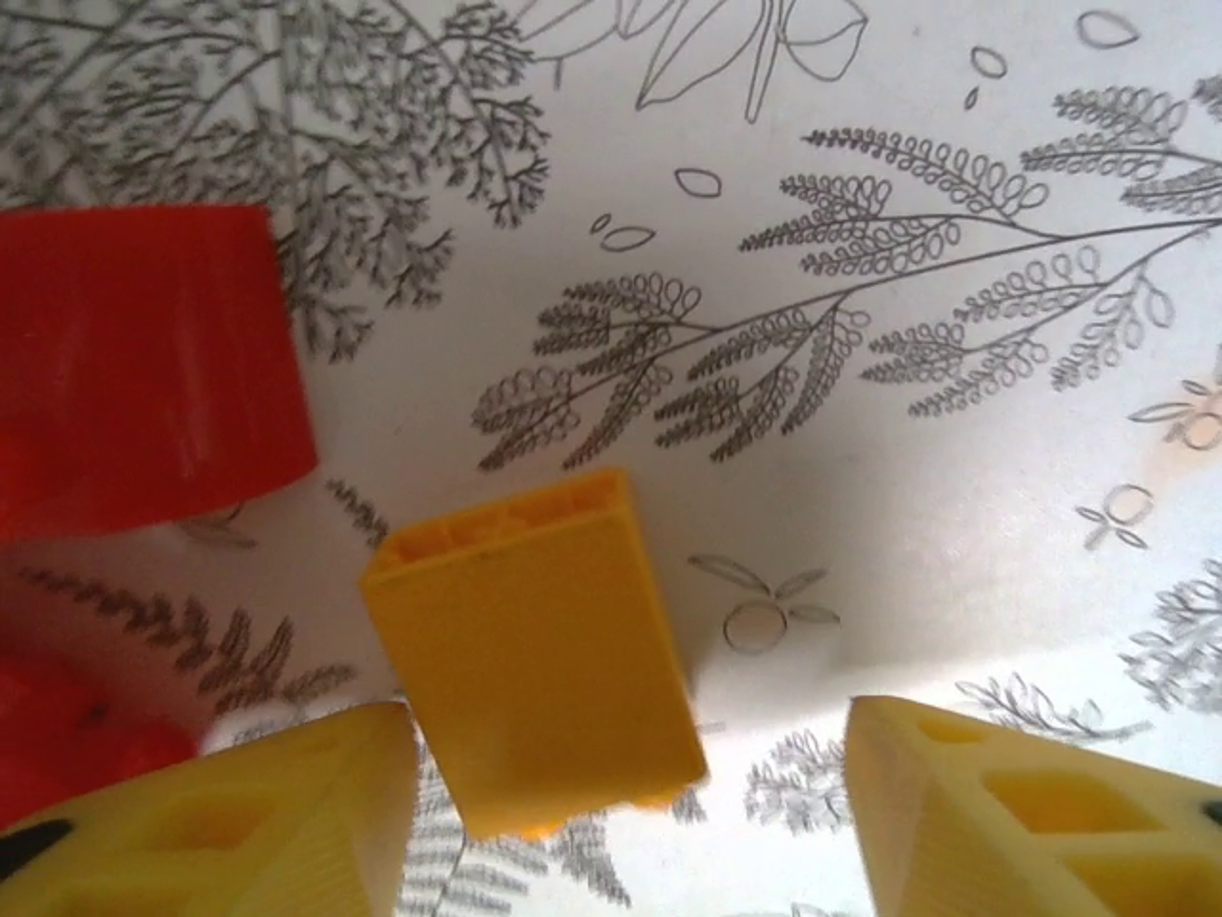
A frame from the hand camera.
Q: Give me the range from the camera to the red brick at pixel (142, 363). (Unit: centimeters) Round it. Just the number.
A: 7
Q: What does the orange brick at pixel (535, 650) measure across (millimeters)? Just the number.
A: 32
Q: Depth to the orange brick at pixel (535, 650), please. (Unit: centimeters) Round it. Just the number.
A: 9
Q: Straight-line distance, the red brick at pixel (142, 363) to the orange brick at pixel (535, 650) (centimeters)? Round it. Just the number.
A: 5
